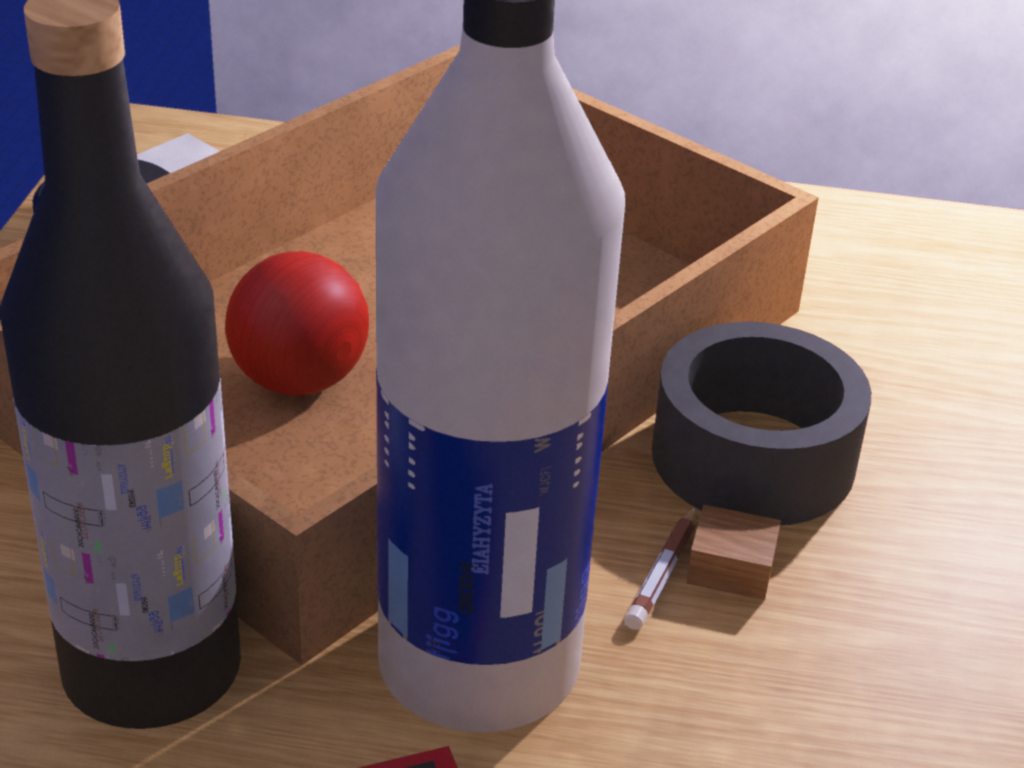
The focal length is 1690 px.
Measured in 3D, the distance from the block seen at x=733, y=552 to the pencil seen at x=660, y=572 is thirty-four millimetres.
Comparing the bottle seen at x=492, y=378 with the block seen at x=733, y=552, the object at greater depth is the block.
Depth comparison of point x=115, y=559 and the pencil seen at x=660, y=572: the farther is the pencil seen at x=660, y=572.
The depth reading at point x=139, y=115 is one thousand one hundred ten millimetres.
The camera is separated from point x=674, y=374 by eight hundred twenty-six millimetres.
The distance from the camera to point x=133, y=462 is six hundred twelve millimetres.
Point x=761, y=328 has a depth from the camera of eight hundred sixty-one millimetres.
